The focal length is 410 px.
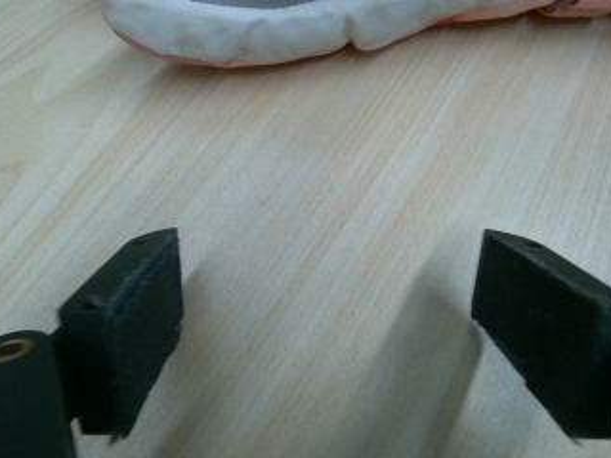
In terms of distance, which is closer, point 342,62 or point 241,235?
point 241,235

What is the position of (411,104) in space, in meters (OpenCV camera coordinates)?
(0.034, -0.040, 0.133)

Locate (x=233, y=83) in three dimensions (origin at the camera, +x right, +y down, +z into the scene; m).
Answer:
(-0.023, -0.047, 0.132)

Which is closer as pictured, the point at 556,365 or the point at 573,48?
the point at 556,365

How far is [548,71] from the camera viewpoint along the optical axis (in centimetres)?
14.2

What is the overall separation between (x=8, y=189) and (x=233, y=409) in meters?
0.087

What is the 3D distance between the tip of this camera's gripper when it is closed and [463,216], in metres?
0.039

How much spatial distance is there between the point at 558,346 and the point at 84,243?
0.355 feet

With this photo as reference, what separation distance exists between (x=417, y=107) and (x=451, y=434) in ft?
0.306

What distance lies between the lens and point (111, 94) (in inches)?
5.03

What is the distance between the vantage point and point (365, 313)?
10.5 centimetres

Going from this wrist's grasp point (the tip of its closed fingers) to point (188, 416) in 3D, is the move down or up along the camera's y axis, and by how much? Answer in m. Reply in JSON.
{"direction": "down", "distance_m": 0.037}

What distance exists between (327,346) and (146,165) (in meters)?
0.072

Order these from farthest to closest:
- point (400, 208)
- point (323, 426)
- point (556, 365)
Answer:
point (400, 208)
point (323, 426)
point (556, 365)

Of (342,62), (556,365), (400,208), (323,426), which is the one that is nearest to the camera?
(556,365)

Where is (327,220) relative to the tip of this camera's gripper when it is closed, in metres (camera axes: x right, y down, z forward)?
(0.000, -0.009, 0.002)

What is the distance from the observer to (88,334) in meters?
0.061

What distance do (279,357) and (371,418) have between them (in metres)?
0.025

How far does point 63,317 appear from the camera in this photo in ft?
0.197

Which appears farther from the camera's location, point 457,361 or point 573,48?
point 573,48

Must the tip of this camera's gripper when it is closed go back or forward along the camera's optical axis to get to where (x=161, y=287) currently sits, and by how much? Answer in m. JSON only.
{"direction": "back", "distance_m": 0.035}

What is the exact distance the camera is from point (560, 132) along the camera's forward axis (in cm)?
13.2

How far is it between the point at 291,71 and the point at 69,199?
0.078m

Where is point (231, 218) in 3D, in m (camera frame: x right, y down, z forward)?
(-0.020, -0.003, 0.113)

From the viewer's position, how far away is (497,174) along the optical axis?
124 mm

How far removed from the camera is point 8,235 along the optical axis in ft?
0.353

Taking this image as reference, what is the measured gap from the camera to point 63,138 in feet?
0.395
